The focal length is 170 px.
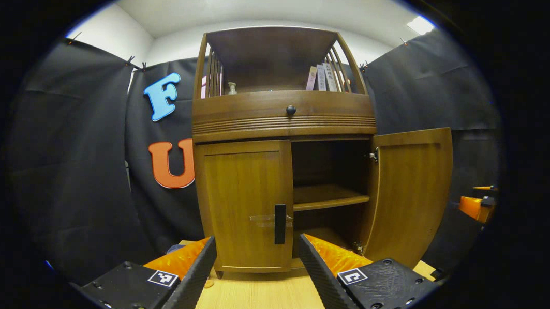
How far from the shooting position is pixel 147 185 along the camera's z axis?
0.70 metres

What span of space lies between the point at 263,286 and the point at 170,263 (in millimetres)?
558

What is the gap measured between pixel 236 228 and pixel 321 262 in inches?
15.33

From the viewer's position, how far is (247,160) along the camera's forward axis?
418 mm

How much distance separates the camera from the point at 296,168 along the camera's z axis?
75.1cm

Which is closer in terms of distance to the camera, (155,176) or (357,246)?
(357,246)

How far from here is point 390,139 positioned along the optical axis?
36.3 cm

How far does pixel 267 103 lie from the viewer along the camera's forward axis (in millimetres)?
424

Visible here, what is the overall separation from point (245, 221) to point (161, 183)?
0.62m

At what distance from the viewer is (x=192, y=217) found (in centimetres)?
75.7

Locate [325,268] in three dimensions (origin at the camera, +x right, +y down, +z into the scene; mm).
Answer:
(36, 83, 81)

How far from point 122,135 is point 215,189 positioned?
73.0 centimetres

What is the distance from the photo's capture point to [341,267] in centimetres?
7.9

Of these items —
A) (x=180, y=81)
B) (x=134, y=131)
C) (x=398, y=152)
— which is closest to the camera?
(x=398, y=152)

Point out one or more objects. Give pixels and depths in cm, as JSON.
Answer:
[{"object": "inner shelf", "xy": [329, 197], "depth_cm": 49.4}, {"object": "dark vertical handle", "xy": [280, 223], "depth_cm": 39.4}, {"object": "wooden shoe cabinet", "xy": [282, 117], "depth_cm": 42.3}, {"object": "top shelf", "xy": [269, 71], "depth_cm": 76.7}]

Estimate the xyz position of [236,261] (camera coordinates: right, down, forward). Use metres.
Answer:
(-0.116, 0.391, 0.421)

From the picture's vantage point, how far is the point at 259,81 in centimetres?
76.4

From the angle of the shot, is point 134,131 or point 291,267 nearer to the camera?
point 291,267
